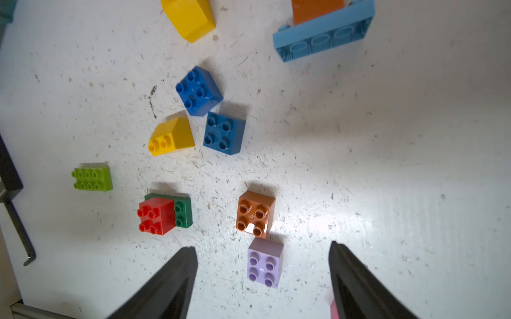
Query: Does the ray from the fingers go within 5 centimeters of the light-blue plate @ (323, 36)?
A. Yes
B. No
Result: B
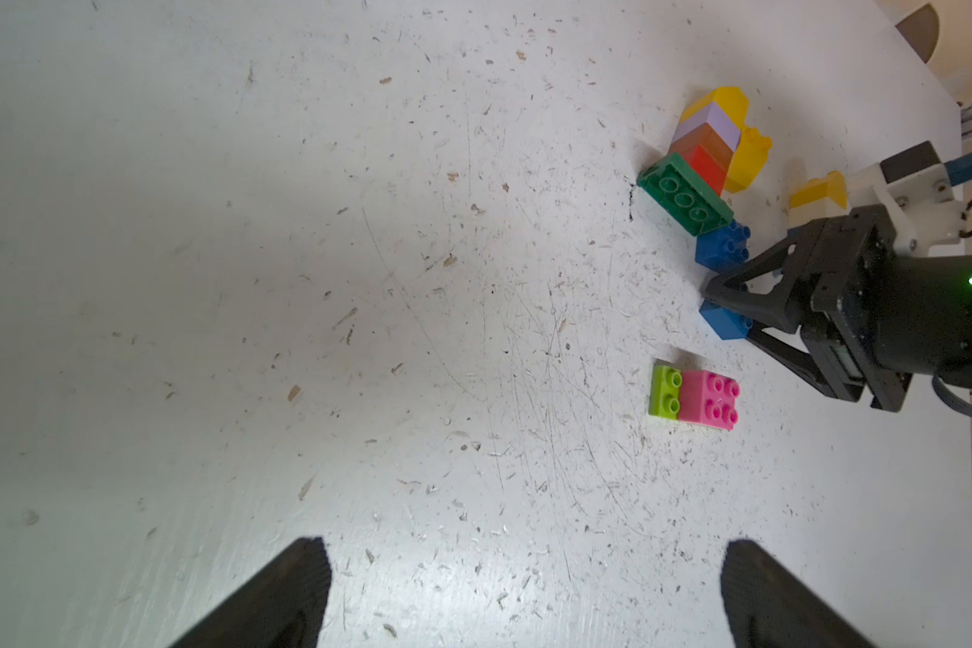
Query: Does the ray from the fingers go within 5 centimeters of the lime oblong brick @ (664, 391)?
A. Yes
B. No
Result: B
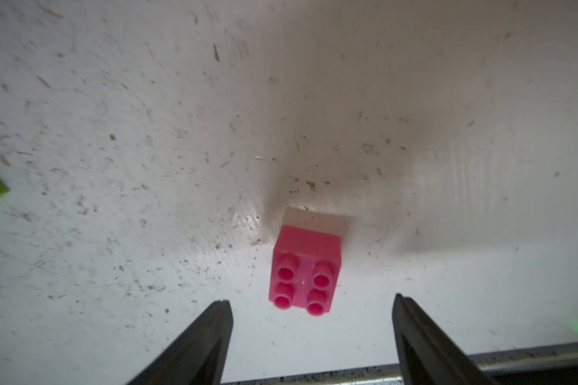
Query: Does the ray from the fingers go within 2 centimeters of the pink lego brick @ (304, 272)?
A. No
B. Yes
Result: B
